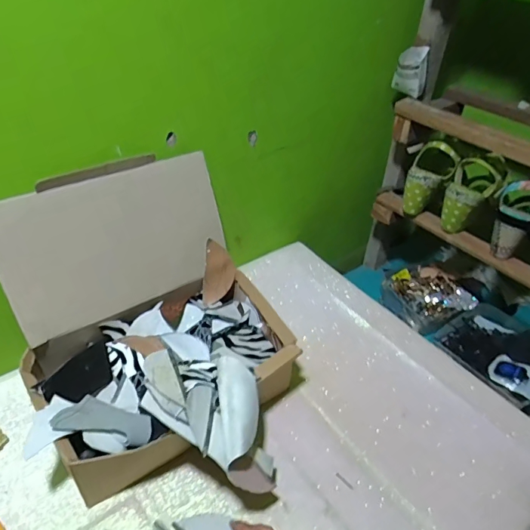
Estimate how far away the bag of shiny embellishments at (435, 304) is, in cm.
96.6
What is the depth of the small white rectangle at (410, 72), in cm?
80.2
